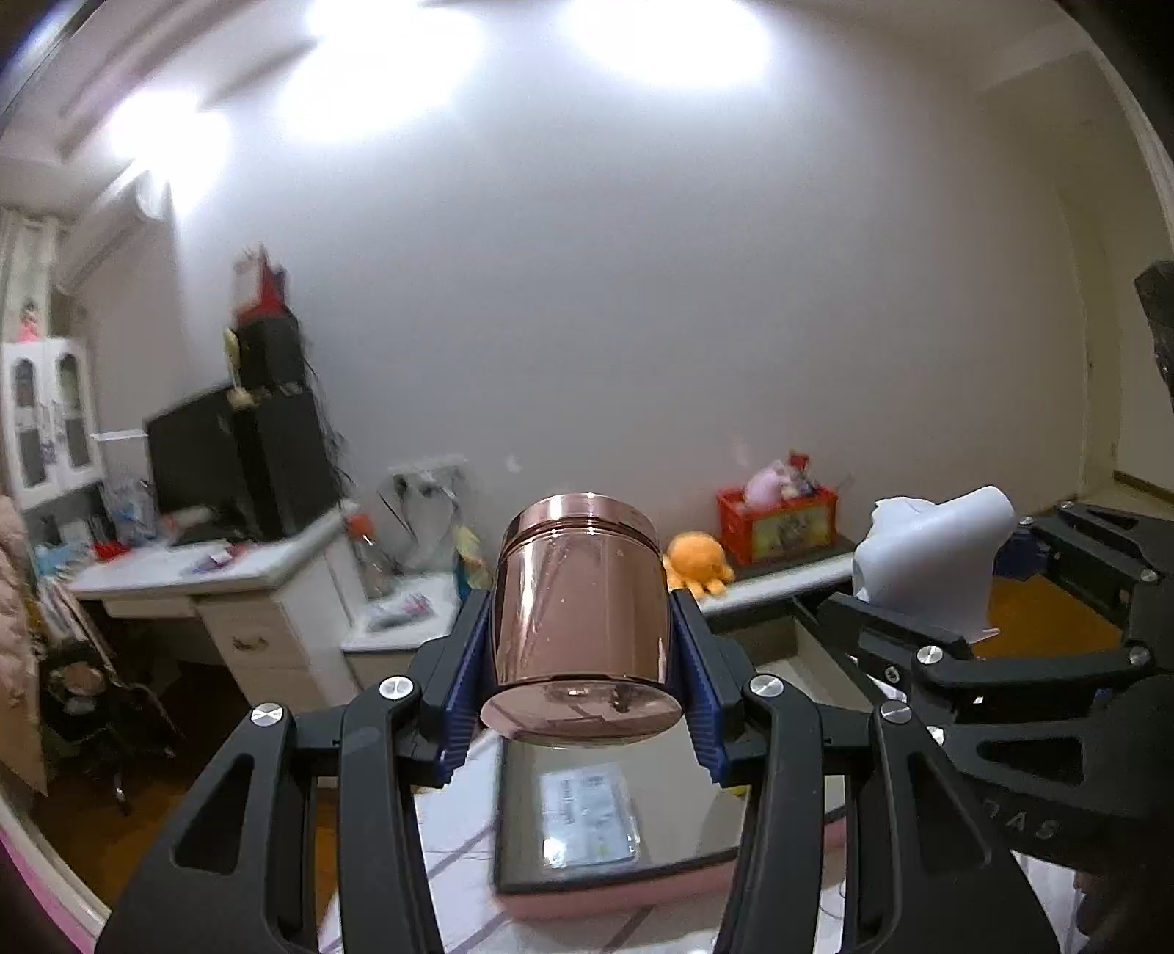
### What does the copper-coloured cylindrical canister measure across in inches? Just the number.
1.5

### Which is nearer in depth, the dark monitor at (x=189, y=439) or the copper-coloured cylindrical canister?
copper-coloured cylindrical canister

### Could you tell me how far apart the copper-coloured cylindrical canister at (x=580, y=594) and the dark monitor at (x=189, y=439) really are in inches? Just the number.
61.4

